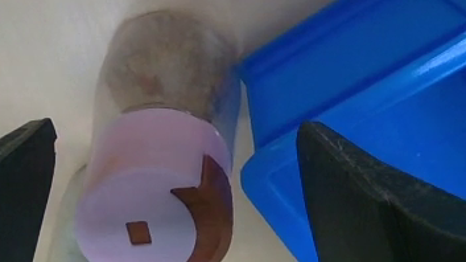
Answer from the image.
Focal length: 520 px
<question>Is the blue tray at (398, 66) less than 14 centimetres from where the fingers end?
[A] Yes [B] No</question>
<answer>A</answer>
